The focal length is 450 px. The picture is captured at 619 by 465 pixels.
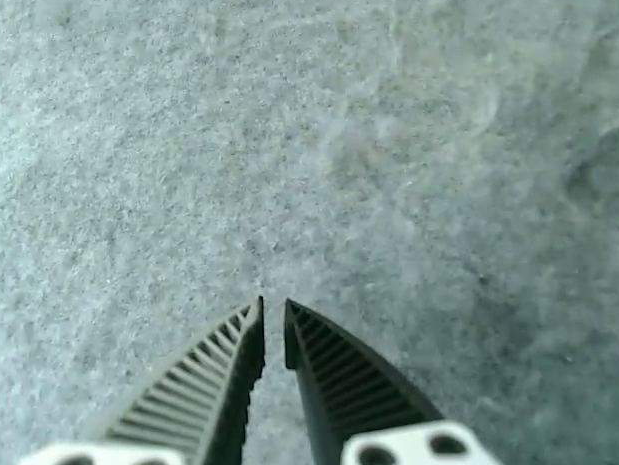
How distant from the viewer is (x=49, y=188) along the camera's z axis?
19.1 cm

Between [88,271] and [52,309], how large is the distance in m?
0.021

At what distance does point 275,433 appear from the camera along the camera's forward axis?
13.9 cm

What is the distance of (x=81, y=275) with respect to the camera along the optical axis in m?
0.176

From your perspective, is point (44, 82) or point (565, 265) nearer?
point (565, 265)

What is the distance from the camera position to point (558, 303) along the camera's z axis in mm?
123

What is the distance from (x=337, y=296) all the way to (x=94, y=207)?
10.6cm

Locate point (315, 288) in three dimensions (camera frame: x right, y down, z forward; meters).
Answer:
(0.002, 0.018, 0.145)

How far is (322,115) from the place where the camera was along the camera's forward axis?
0.158 meters

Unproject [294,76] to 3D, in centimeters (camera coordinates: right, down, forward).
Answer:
(-0.5, -5.7, 16.5)

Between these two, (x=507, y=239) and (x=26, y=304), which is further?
(x=26, y=304)

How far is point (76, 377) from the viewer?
167 mm

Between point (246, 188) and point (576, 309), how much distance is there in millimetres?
108

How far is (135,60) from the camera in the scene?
19.0 cm

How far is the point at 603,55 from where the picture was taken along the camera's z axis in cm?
13.4

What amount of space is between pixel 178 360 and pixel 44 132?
0.151 meters

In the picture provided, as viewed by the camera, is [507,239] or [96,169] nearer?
[507,239]

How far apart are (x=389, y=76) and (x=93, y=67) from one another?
0.424 feet

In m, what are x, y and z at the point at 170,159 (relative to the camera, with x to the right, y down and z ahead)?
(-0.053, -0.028, 0.174)

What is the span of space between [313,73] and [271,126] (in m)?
0.024

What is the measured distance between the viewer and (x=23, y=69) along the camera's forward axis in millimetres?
211
